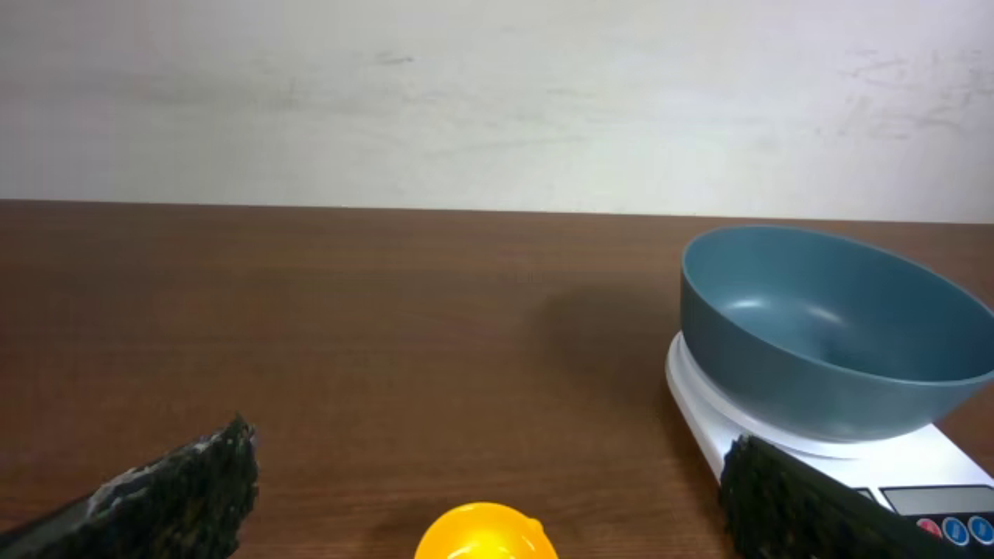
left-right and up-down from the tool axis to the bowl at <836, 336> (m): 0.242 right; 0.121 down
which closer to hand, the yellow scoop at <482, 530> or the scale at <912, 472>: yellow scoop
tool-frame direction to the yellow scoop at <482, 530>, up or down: down
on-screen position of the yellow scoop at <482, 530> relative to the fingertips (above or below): below
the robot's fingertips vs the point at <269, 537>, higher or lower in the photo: higher
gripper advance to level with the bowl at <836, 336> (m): 0.233
